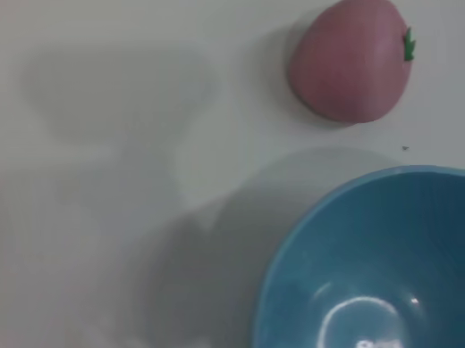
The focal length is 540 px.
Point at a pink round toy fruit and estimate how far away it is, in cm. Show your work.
Pixel: (350, 58)
Edges: (307, 29), (404, 89)
Apparent size = √((404 − 307)² + (89 − 29)²) = 114 px
Real size ≈ 5.9 cm
Distance from the camera = focal length × real size / apparent size = 540 × 5.9 / 114 = 27.9 cm
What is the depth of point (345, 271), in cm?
26.7
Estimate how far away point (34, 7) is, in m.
0.303
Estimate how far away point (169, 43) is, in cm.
30.4
